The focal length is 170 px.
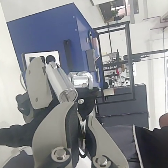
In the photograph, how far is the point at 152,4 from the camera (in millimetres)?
6780

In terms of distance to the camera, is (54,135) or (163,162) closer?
(54,135)

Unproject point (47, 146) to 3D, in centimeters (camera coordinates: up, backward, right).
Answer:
(-3.8, -9.9, -2.3)

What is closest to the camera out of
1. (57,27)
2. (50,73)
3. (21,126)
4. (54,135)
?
(54,135)

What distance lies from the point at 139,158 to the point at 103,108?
4188 millimetres

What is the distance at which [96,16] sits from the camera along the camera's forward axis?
261.14 inches

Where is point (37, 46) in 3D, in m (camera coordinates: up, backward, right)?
(0.154, -0.737, -0.194)

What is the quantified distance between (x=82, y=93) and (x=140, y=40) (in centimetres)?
724.9

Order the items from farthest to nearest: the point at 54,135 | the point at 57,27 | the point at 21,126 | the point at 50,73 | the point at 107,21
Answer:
the point at 107,21 → the point at 57,27 → the point at 21,126 → the point at 50,73 → the point at 54,135

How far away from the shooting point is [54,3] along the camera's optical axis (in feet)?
9.826

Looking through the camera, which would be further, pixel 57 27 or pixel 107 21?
pixel 107 21

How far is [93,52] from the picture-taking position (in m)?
0.949

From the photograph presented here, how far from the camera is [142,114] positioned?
4483 mm

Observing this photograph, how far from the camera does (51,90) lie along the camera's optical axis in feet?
0.579

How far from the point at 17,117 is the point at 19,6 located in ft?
5.785

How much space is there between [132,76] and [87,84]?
1703mm

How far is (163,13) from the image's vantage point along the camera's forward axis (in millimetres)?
6766

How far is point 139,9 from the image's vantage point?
6835mm

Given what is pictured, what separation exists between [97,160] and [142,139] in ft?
2.335

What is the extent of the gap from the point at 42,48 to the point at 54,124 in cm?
66.6

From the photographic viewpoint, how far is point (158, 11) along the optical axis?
6.776 m

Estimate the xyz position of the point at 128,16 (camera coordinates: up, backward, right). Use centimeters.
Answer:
(253.6, -693.8, 169.7)
